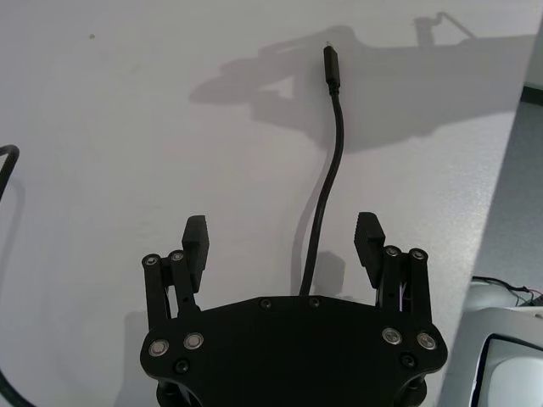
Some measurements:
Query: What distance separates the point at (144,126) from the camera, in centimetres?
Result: 28.9 cm
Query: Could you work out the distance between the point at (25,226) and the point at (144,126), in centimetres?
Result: 12.7 cm
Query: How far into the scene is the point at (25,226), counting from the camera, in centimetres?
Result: 27.2 cm
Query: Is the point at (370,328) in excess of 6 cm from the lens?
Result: Yes
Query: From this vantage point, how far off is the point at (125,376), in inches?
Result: 8.4 in
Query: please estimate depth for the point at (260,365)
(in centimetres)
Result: 9.9 cm
